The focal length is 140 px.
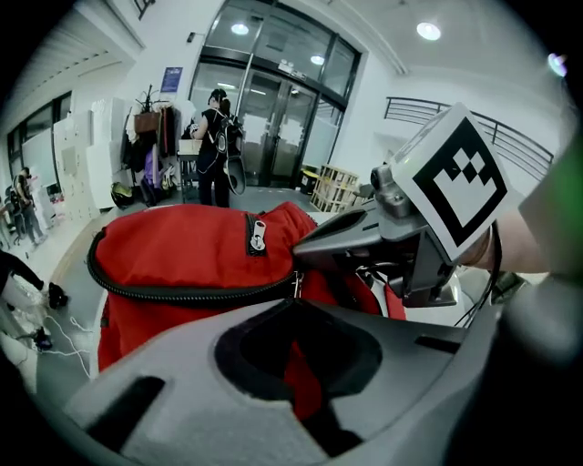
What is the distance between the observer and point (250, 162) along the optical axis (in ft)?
8.727

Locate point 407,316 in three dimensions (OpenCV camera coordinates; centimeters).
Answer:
(27.6, 20.0, 24.0)

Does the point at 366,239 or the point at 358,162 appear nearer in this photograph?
the point at 366,239

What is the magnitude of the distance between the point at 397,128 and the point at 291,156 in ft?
10.027

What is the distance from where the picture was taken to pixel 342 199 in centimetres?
251.4

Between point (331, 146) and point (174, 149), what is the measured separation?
350.8cm

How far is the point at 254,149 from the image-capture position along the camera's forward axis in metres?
2.542

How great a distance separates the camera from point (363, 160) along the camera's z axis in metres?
3.596

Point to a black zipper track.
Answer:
(183, 294)

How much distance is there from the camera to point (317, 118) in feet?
8.874

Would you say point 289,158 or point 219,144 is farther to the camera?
point 289,158

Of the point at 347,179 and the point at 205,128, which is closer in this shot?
the point at 205,128

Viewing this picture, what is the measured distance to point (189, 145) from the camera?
1.270 m

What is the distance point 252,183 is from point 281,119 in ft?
4.950

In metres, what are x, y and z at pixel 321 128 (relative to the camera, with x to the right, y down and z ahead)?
(0.727, -2.565, 2.892)

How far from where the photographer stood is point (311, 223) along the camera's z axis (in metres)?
0.234

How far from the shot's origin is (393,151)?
3.938m

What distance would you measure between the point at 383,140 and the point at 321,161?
2.397 m
